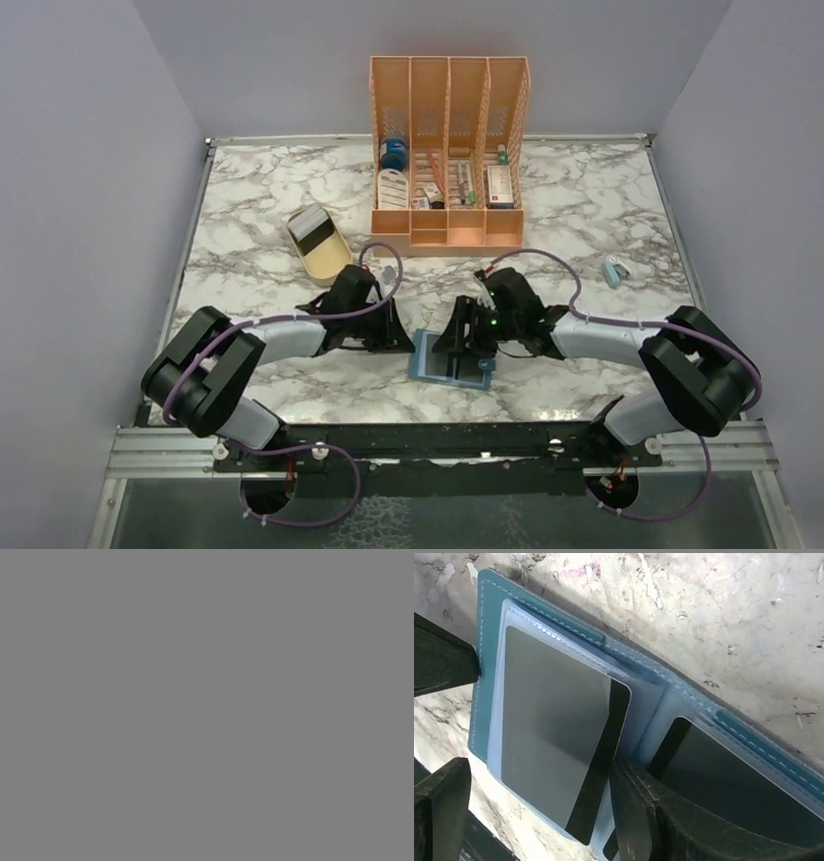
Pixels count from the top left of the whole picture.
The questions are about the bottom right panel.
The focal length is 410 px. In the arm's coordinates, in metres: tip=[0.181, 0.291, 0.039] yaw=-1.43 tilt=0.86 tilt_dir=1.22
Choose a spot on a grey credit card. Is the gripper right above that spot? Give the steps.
Grey credit card: pixel (553, 722)
Spot straight below the gripper: (567, 750)
Error right in the picture ≈ -0.007 m
Error up in the picture ≈ 0.010 m
Picture right, in the arm's axes = (cos(yaw), sin(yaw)) = (cos(-1.43), sin(-1.43)) = (0.140, -0.990)
Picture up, in the arm's axes = (-sin(yaw), cos(yaw)) = (0.990, 0.140)
Move = error right × picture right + error up × picture up = -0.007 × (0.140, -0.990) + 0.010 × (0.990, 0.140) = (0.009, 0.008) m
New position = tip + move = (0.181, 0.291) + (0.009, 0.008) = (0.190, 0.299) m
Distance to move = √(0.009² + 0.008²) = 0.012 m
Lined up (within 0.02 m)? 0.012 < 0.02, so yes
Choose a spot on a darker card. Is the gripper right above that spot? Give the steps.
Darker card: pixel (732, 787)
Spot straight below the gripper: (567, 750)
Error right in the picture ≈ 0.060 m
Error up in the picture ≈ 0.013 m (as if seen from straight overhead; perspective puts the point's pixel below the landing spot)
Picture right, in the arm's axes = (cos(yaw), sin(yaw)) = (cos(-1.43), sin(-1.43)) = (0.140, -0.990)
Picture up, in the arm's axes = (-sin(yaw), cos(yaw)) = (0.990, 0.140)
Move = error right × picture right + error up × picture up = 0.060 × (0.140, -0.990) + 0.013 × (0.990, 0.140) = (0.021, -0.058) m
New position = tip + move = (0.181, 0.291) + (0.021, -0.058) = (0.202, 0.233) m
Distance to move = √(0.021² + (-0.058)²) = 0.062 m
Lined up (within 0.02 m)? 0.062 ≥ 0.02, so no
